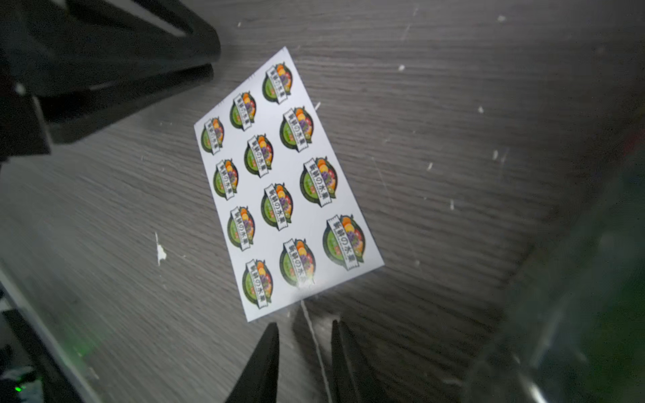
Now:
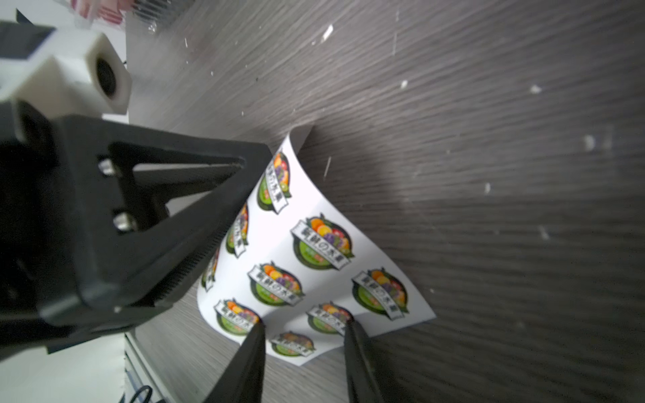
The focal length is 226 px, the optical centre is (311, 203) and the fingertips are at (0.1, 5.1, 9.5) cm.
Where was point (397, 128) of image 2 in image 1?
[384, 100]
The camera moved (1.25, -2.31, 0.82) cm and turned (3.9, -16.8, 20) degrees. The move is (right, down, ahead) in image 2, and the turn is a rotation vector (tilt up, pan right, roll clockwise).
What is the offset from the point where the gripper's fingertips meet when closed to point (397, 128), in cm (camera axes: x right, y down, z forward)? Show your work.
Match in image 1: (384, 100)
Lens distortion: small
With the camera's turn undone = (384, 100) rotated by (-3.9, 16.8, -20) degrees = (418, 74)
Shift in y = 74 - 128 = -54 px
Pixels from centre = 74 - 203 = -129 px
Depth = (focal length * move down - pixels from centre * move ahead) / shift = (226 * (-2.31) - (-129) * 0.82) / (-54) = (-522.06 - (-105.78)) / (-54) = -416.28 / (-54) = 7.7 cm
Right of the camera ~ 3.0 cm
Down from the camera ~ -2.4 cm
From the fingertips = (right, down, depth) - fingertips = (3.0, -2.4, 7.7) - (0.1, 5.1, 9.5) = (2.9, -7.5, -1.8) cm
Between the fingers? no
